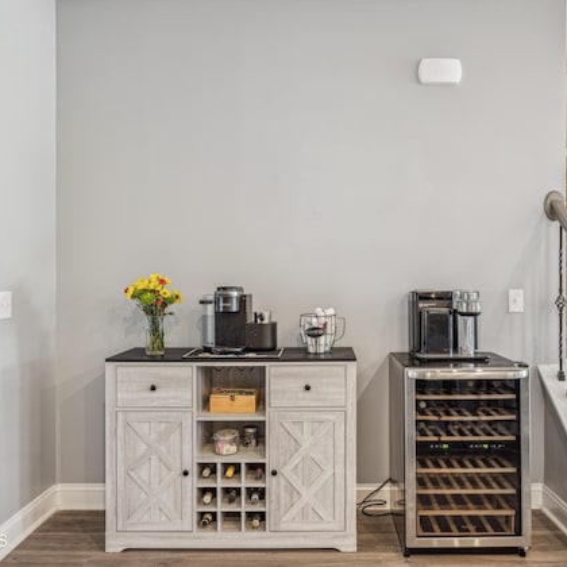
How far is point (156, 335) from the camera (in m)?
2.77
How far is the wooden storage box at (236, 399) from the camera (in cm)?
264.1
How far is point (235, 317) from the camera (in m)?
2.81
